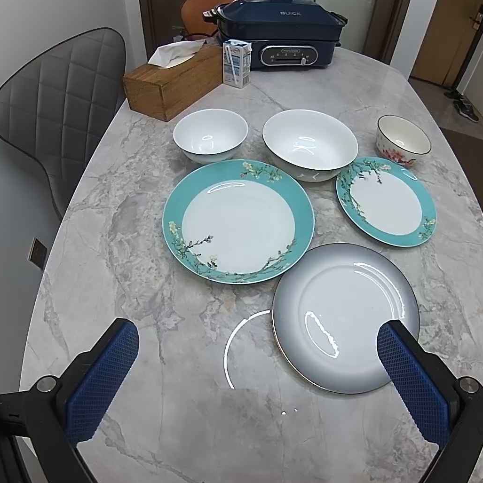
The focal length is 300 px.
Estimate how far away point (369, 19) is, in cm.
147.9
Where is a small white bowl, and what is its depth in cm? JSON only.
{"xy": [210, 135], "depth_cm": 53.5}
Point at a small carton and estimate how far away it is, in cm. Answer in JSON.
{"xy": [237, 63], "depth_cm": 60.5}
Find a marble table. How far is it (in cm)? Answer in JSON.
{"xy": [152, 408], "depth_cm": 32.5}
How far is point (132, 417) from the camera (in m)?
0.315
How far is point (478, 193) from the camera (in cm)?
168.0
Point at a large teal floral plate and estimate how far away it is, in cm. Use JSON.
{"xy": [237, 221], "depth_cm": 47.3}
